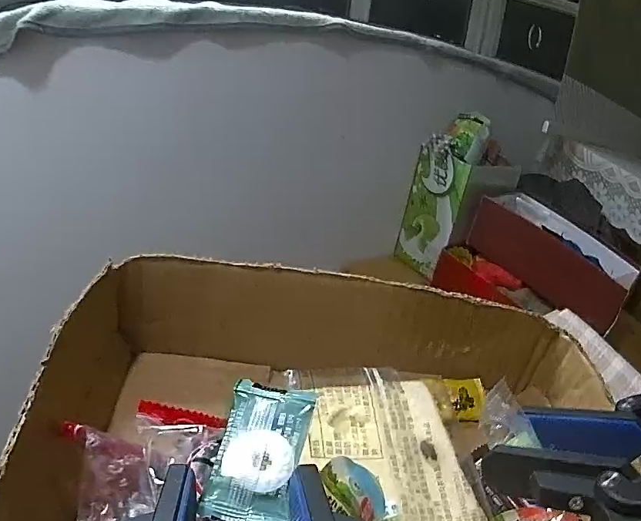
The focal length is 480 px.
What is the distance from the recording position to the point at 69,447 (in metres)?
0.161

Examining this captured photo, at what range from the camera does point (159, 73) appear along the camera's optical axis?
50.4 centimetres

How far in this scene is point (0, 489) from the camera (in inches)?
4.18

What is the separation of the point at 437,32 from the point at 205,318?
6.231 ft

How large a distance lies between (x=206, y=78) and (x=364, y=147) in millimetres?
302

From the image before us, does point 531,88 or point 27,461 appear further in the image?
point 531,88

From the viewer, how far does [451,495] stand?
16.8 cm

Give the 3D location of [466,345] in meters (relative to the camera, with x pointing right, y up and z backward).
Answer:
(0.085, -0.046, -0.263)

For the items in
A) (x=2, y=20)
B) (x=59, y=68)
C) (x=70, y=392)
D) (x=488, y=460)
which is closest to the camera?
(x=488, y=460)

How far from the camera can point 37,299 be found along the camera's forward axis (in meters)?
0.521

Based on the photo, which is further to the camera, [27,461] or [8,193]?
[8,193]

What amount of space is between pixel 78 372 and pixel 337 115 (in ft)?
1.959

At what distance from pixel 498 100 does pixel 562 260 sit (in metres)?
0.381

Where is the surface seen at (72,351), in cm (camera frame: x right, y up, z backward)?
(-10.3, -3.5, -17.7)

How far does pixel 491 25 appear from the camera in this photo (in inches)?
72.42

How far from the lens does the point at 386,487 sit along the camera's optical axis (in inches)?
6.46

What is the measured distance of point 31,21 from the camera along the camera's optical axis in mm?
370

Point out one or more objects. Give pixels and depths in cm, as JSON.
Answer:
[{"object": "teal snack packet", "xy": [264, 454], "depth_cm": 12.1}, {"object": "cardboard box", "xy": [68, 384], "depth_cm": 16.8}]
